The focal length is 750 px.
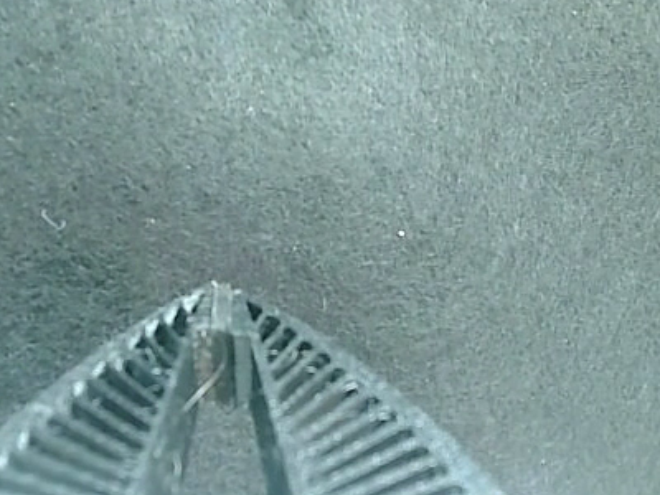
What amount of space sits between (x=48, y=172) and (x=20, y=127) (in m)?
0.01

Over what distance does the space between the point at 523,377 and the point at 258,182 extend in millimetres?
74

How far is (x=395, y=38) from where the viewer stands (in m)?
0.17

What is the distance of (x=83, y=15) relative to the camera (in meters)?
0.15

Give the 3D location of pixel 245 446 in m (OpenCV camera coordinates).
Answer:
(-0.017, 0.039, 0.149)

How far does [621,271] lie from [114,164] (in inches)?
4.79

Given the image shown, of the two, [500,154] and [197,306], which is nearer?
[197,306]

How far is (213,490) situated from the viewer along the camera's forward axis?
148mm

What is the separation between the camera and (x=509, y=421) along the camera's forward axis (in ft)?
0.57

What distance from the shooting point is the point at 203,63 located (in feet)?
0.51

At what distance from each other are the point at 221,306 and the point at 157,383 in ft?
0.07

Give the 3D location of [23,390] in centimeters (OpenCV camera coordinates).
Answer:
(-5.7, 2.7, 13.7)

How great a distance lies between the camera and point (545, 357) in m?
0.18

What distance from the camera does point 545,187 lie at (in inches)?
7.22

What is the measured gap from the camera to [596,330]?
0.603 feet

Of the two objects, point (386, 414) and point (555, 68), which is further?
point (555, 68)

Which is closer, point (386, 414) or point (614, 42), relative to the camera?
point (386, 414)

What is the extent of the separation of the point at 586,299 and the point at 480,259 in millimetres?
29

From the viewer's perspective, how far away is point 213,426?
0.484ft

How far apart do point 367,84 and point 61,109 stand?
0.07 metres

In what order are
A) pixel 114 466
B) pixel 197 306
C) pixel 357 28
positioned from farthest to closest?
pixel 357 28 → pixel 197 306 → pixel 114 466

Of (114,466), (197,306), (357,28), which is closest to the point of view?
(114,466)

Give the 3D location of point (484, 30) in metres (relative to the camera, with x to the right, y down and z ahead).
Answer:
(0.037, -0.053, 0.183)
